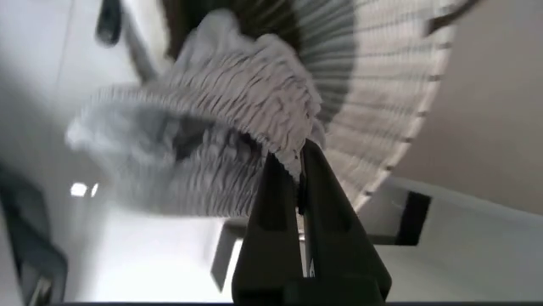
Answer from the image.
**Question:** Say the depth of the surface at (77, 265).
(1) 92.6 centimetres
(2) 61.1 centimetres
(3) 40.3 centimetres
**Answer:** 2

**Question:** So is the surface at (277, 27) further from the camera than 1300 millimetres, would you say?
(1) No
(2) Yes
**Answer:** 1

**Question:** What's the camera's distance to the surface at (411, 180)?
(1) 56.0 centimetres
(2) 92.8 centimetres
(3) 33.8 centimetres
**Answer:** 2

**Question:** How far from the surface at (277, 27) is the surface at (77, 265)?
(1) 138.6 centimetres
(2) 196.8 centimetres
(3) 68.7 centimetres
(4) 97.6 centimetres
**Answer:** 3

